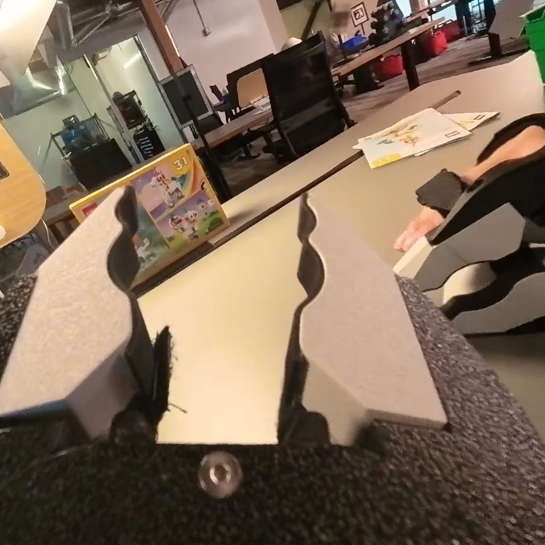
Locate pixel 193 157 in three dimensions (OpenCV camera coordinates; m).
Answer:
(-0.119, -0.170, 0.490)

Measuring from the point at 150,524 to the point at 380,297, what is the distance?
6.6cm

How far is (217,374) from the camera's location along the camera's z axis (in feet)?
0.936

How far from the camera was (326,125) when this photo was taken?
7.574 feet

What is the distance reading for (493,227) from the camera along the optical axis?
0.662 feet

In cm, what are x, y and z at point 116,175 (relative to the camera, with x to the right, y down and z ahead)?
(-144.3, -89.2, 295.8)

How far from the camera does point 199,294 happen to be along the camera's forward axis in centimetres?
40.2

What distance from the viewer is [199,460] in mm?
54

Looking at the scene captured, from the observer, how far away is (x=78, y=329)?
7.2 centimetres

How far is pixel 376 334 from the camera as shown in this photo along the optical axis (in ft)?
0.270

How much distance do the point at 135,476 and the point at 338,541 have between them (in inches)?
1.08

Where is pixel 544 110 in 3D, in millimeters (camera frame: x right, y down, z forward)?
(332, -207, 477)

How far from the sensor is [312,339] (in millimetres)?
79

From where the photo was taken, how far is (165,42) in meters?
4.335

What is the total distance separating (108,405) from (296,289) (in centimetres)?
28.1
